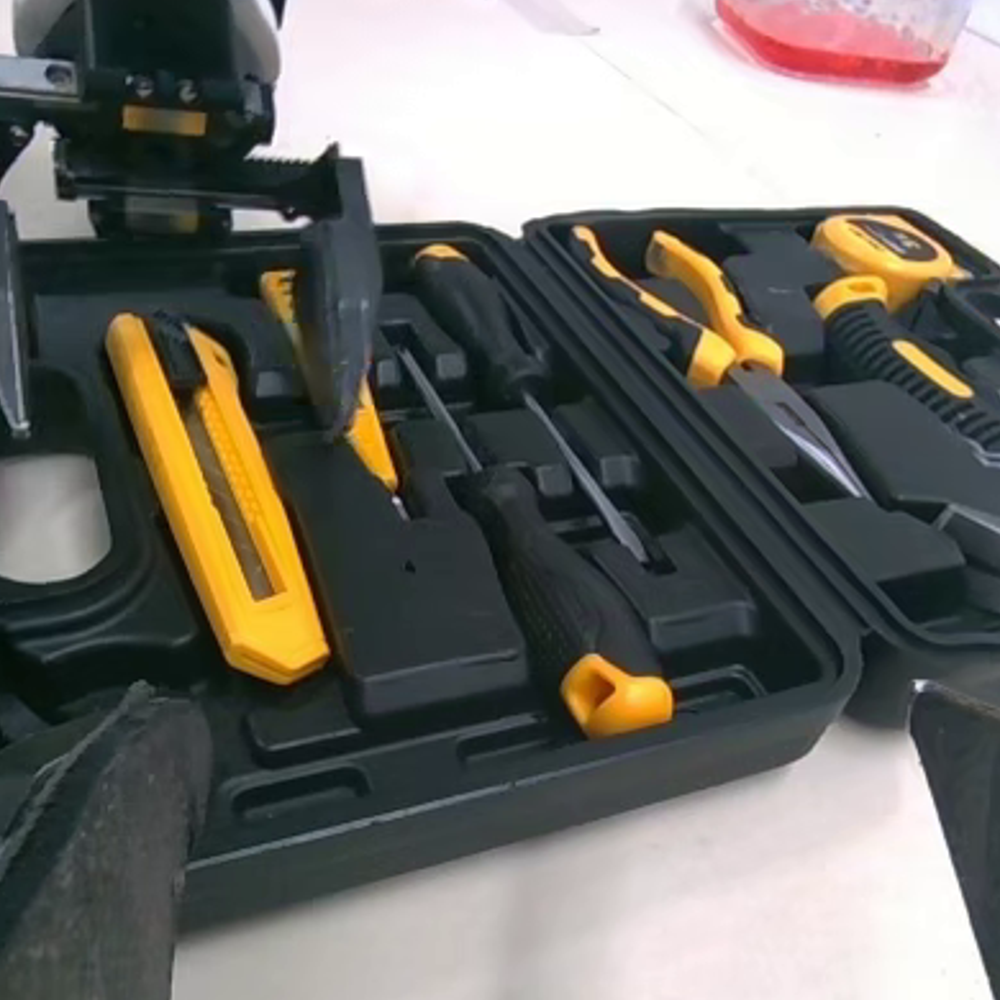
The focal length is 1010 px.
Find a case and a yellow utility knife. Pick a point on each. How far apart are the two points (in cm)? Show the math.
Case: pixel (796, 603), depth ≈ 23.3 cm
Yellow utility knife: pixel (175, 378), depth ≈ 25.6 cm
Gap in the image plane ≈ 16.2 cm
Depth gap = 25.6 - 23.3 = 2.3 cm
Straight-line distance = √(gap in the image plane² + depth gap²) = √(16.2² + 2.3²) = 16.4 cm
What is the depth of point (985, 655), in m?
0.230
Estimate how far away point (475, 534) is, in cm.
24.4
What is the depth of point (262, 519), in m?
0.234
